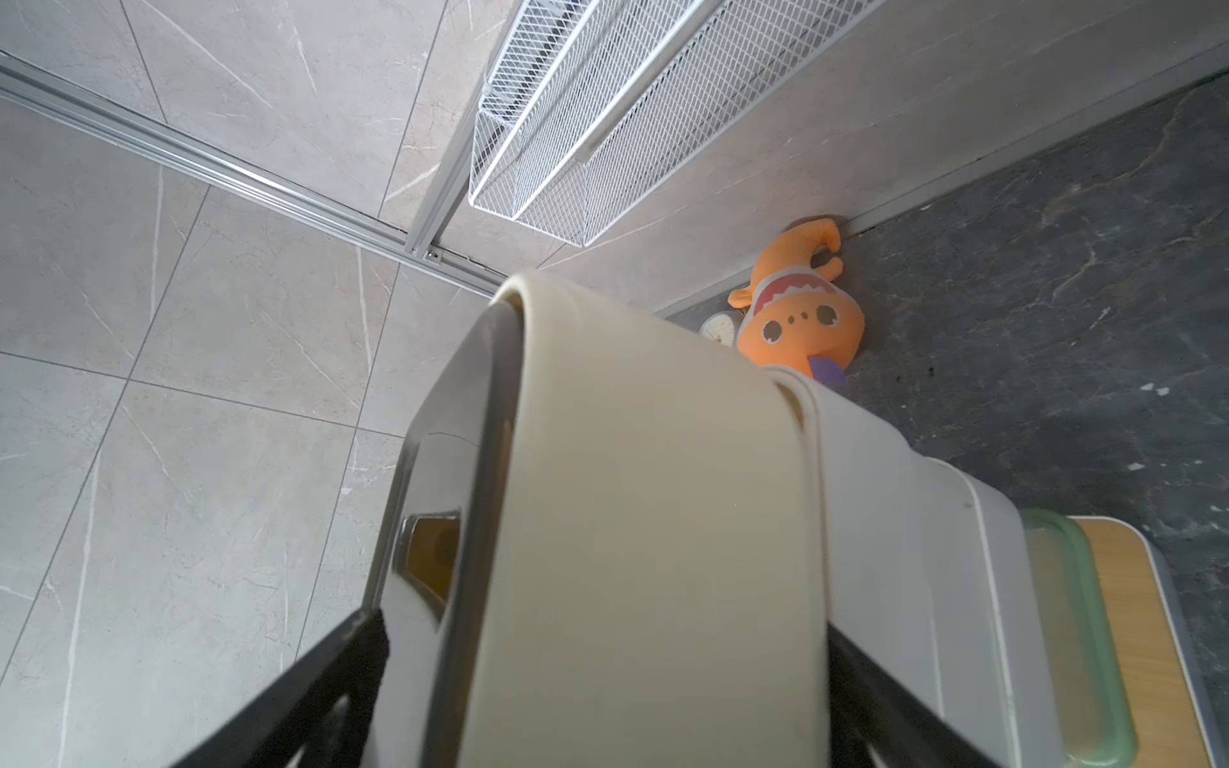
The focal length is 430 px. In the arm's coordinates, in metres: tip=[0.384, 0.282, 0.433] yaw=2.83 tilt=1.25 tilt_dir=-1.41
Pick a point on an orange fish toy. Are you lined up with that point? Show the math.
Orange fish toy: at (804, 324)
Where the gripper would land, going straight down: (1075, 657)
Offset right in the image ≈ -0.068 m
Offset up in the image ≈ 0.271 m
Image right, in the arm's axes = (cos(yaw), sin(yaw)) = (cos(2.83), sin(2.83)) = (-0.952, 0.307)
Image up, in the arm's axes = (-sin(yaw), cos(yaw)) = (-0.307, -0.952)
Move = offset right × image right + offset up × image up = -0.068 × (-0.952, 0.307) + 0.271 × (-0.307, -0.952) = (-0.018, -0.279) m
New position = tip + move = (0.384, 0.282) + (-0.018, -0.279) = (0.366, 0.003) m
Distance to move = √((-0.018)² + (-0.279)²) = 0.280 m
Lined up (within 0.02 m)? 0.280 ≥ 0.02, so no
